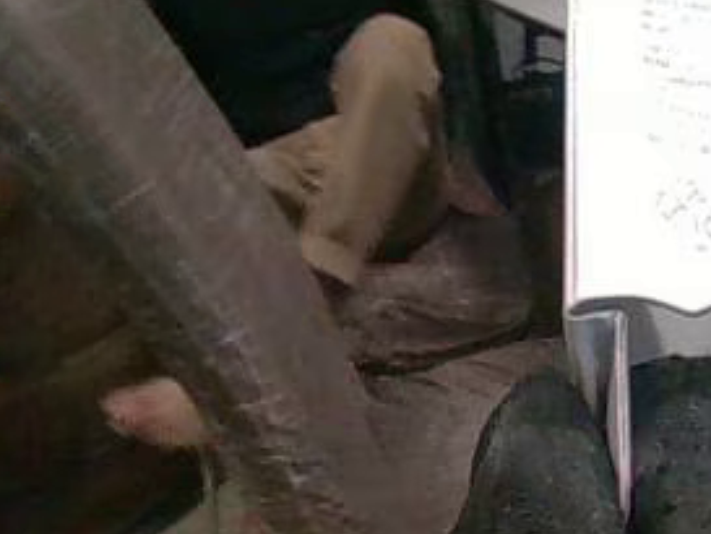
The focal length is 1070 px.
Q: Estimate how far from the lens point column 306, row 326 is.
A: around 97.7 cm
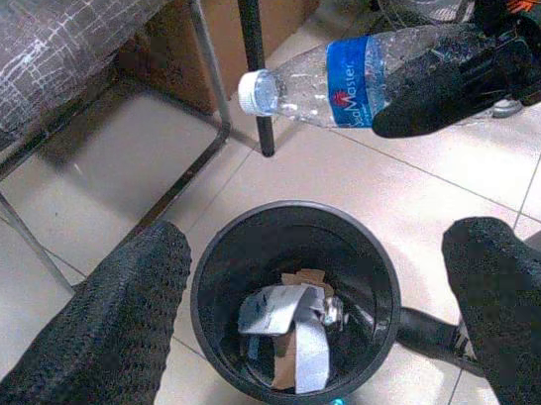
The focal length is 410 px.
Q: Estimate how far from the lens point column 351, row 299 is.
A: around 67.1 cm
